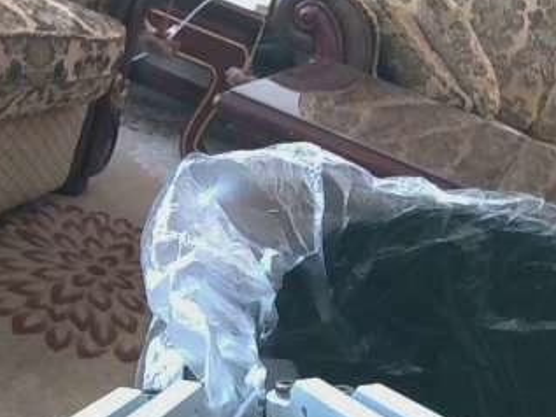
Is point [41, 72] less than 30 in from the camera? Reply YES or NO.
NO
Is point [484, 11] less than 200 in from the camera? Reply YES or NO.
YES
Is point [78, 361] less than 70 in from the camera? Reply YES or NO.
YES
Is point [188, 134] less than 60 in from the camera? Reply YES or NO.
NO
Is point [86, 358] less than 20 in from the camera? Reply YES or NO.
NO
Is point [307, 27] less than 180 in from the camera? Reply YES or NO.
YES
